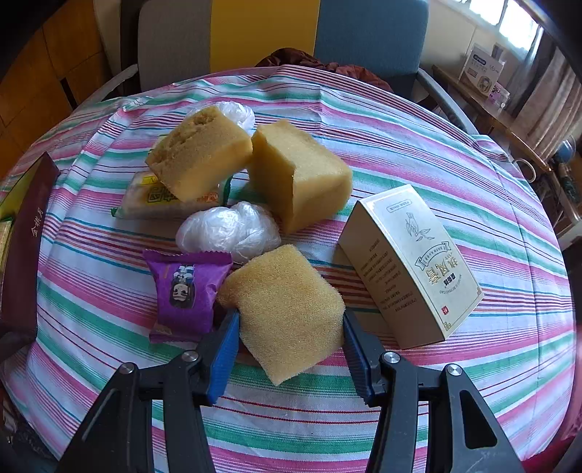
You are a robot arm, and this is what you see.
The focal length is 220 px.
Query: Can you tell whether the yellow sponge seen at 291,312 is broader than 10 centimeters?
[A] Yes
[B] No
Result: [B] No
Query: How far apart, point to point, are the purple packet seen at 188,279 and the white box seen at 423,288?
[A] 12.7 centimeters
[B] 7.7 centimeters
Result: [A] 12.7 centimeters
